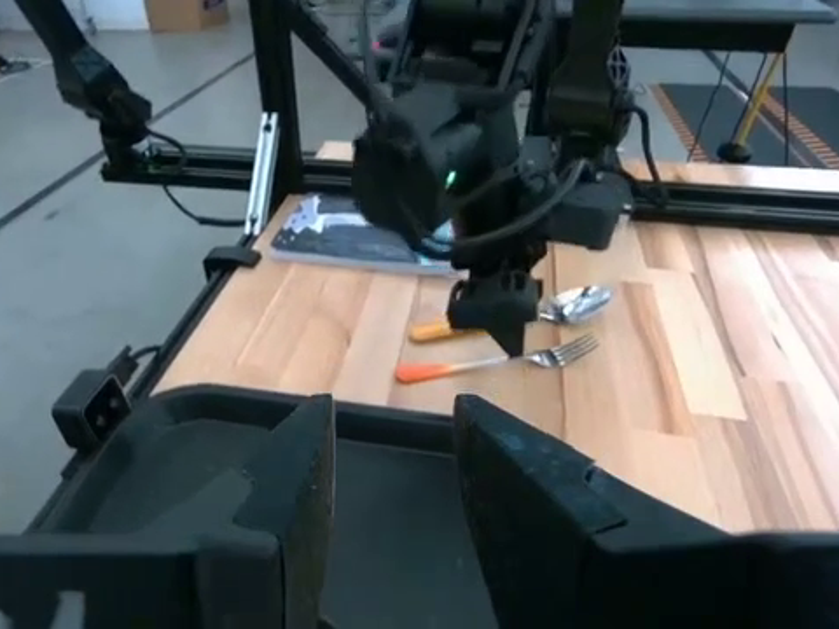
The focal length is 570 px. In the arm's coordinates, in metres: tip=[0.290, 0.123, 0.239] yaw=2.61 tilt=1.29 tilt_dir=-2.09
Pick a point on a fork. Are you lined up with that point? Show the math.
Fork: pixel (558, 357)
Where the gripper would land if lowered vertically: below the image
Offset right in the image ~ 0.164 m
Offset up in the image ~ 0.297 m
Image right, in the arm's axes = (cos(yaw), sin(yaw)) = (cos(2.61), sin(2.61)) = (-0.862, 0.507)
Image up, in the arm's axes = (-sin(yaw), cos(yaw)) = (-0.507, -0.862)
Move = offset right * image right + offset up * image up = 0.164 * (-0.862, 0.507) + 0.297 * (-0.507, -0.862) = (-0.292, -0.173) m
New position = tip + move = (0.290, 0.123) + (-0.292, -0.173) = (-0.002, -0.050) m
Length of the move = sqrt((-0.292)**2 + (-0.173)**2) = 0.339 m
Lined up (within 0.02 m)? 0.339 >= 0.02, so no
